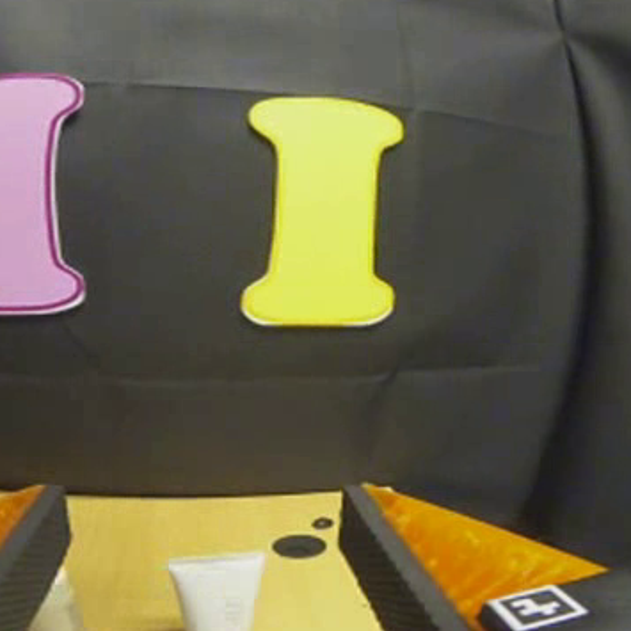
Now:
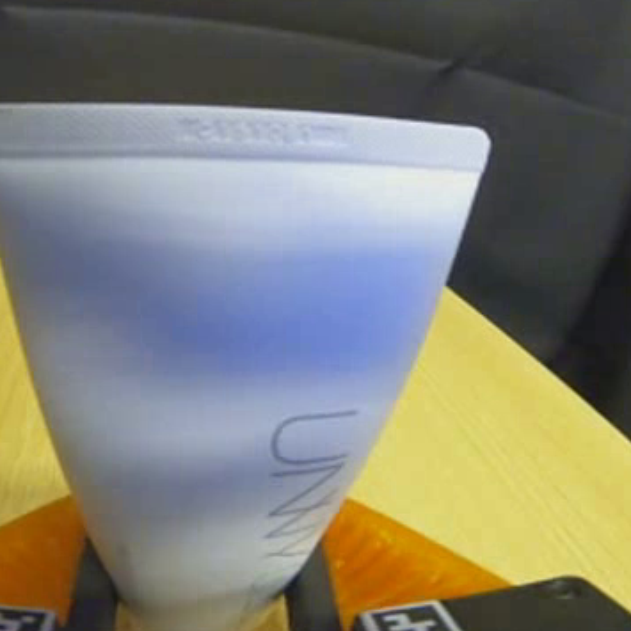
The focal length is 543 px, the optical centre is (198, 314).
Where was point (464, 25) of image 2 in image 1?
[400, 342]
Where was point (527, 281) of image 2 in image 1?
[486, 486]
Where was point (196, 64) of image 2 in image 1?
[230, 409]
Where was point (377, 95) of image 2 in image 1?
[346, 407]
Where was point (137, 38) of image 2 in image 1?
[193, 397]
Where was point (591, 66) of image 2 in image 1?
[517, 328]
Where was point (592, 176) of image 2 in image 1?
[530, 404]
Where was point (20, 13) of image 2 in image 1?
[121, 385]
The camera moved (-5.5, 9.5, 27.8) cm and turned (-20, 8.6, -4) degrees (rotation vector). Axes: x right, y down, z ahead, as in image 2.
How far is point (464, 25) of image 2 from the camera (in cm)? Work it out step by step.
Match in image 1: (400, 342)
Lens distortion: too large to triangulate
Estimated depth: about 30.9 cm
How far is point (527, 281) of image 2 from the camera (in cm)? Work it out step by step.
Match in image 1: (486, 486)
Lens distortion: too large to triangulate
Estimated depth: about 49.7 cm
